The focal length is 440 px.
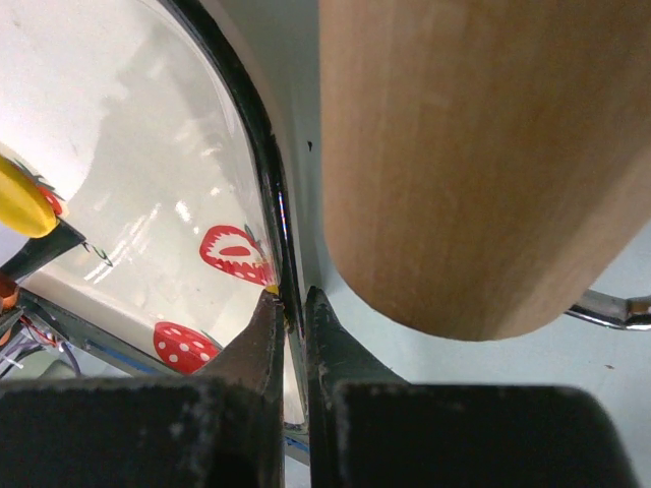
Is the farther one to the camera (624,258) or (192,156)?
(192,156)

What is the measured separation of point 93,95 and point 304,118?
0.069m

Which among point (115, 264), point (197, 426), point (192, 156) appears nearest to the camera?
point (197, 426)

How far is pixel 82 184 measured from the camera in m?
0.169

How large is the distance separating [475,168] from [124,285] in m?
0.243

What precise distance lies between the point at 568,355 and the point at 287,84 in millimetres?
97

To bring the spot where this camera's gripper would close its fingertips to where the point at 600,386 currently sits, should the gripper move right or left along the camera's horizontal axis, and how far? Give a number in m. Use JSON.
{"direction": "right", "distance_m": 0.082}

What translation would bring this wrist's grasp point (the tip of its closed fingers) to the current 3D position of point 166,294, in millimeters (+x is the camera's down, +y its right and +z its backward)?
(8, -72, -70)

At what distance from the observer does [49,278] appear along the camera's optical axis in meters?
0.311

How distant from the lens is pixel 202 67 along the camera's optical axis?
0.096 meters

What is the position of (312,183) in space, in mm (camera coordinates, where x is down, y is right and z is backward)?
(-15, -3, -109)

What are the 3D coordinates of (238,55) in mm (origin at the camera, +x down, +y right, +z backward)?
(-37, -17, -84)

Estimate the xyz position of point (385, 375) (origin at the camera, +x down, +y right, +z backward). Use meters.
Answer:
(0.024, 0.011, -0.081)

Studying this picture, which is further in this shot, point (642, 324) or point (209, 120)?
point (209, 120)

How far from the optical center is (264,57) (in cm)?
8.7

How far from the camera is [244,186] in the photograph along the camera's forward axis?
4.81 inches

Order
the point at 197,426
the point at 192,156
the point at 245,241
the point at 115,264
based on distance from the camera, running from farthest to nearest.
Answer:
the point at 115,264, the point at 245,241, the point at 192,156, the point at 197,426

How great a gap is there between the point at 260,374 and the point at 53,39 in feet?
0.333

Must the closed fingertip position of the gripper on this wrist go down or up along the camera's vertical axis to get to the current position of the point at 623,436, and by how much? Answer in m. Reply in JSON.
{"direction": "down", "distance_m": 0.039}

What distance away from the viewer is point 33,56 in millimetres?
119

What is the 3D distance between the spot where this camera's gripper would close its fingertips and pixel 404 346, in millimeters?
40

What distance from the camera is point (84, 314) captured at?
34.7cm

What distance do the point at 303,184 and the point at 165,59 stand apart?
43mm

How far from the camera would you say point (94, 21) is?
0.098 metres

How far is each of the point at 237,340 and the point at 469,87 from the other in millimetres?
77

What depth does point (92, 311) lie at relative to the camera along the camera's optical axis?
1.082ft

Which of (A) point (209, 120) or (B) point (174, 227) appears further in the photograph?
(B) point (174, 227)
